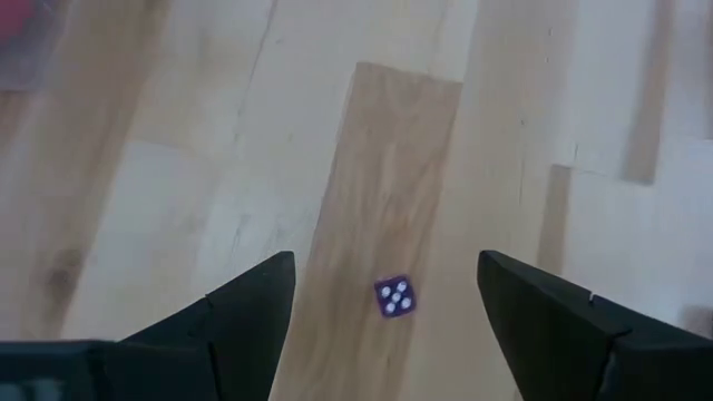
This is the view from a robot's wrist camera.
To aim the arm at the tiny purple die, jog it zero inches to the right and one inch down.
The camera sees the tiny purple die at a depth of six inches.
